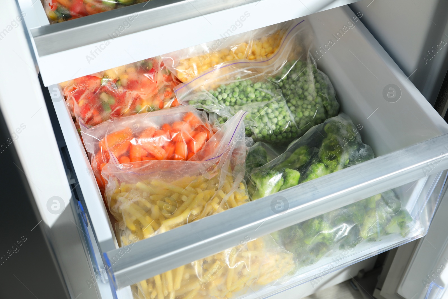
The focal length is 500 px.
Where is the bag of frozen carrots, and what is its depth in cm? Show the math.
Position in the image: (146, 138)
Edge pixels: (87, 150), (209, 125)
Apparent span = √((209 − 87)² + (150 − 125)²) = 125 px
Real span ≈ 16.0 cm
Distance = focal length × real span ÷ apparent span = 500 × 16.0 ÷ 125 = 64.0 cm
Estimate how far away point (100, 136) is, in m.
0.63
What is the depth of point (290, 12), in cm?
50.2
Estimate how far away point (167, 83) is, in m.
0.71
